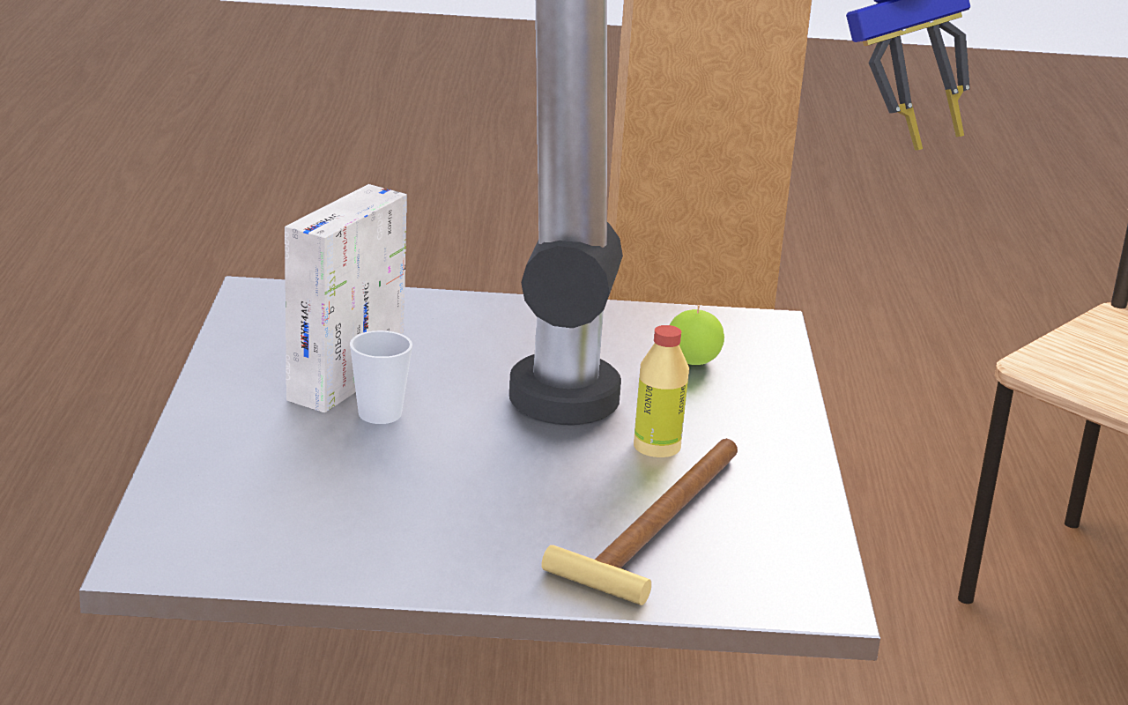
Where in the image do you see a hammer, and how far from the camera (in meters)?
[638, 534], 1.838 meters

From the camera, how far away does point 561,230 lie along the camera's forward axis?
2.01m

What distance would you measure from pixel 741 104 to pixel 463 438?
1.06 meters

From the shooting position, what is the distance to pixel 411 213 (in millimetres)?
4656

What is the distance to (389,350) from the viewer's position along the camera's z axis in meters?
2.08

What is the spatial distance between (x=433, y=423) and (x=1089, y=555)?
1.72 meters

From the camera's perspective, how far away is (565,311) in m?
2.03

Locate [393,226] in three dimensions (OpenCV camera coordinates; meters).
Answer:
(-0.199, -0.147, 2.107)

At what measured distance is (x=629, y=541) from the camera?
1824 millimetres

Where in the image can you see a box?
(341,289)

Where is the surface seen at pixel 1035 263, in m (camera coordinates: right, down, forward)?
(1.207, -0.229, 4.607)

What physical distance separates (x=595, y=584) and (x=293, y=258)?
53.1 cm

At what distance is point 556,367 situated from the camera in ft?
6.84

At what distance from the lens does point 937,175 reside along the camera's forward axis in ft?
16.91

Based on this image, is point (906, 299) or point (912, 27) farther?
point (906, 299)

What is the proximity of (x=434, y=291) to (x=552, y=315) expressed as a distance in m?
0.40

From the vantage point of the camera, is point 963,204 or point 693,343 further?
point 963,204

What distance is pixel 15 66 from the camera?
554.7 centimetres

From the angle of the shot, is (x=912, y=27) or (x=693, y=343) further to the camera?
(x=693, y=343)
